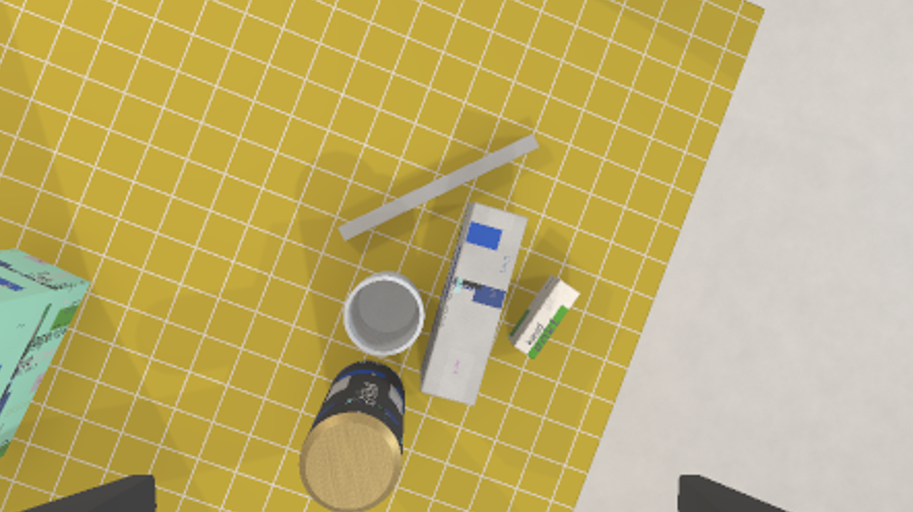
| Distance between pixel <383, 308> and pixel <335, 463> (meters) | 0.145 |
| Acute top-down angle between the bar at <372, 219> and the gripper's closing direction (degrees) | 26 |
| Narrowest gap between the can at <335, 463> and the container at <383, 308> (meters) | 0.016 |
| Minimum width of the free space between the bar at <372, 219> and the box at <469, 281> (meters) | 0.014 |
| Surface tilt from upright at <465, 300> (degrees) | 90 |
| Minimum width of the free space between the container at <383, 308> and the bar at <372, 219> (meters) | 0.029 |
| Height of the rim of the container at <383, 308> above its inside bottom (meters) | 0.057 |
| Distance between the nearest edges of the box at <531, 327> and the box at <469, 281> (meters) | 0.019 |
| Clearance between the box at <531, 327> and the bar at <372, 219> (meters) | 0.087 |
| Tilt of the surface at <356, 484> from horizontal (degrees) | 0 |
